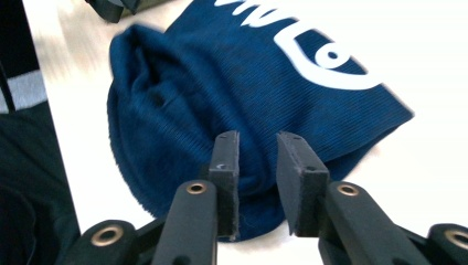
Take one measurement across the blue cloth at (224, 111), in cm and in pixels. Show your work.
Real size ~ 17.3 cm
Edges: (133, 192), (316, 30)
Apparent size = sqrt((316 - 133)**2 + (192 - 30)**2) = 244 px
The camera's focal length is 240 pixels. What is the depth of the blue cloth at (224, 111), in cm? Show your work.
Distance = focal length * real size / apparent size = 240 * 17.3 / 244 = 17.0 cm
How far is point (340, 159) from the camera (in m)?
0.150
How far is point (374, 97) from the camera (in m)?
0.151
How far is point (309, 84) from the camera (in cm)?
15.7
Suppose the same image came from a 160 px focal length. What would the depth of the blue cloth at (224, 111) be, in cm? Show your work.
Distance = focal length * real size / apparent size = 160 * 17.3 / 244 = 11.3 cm
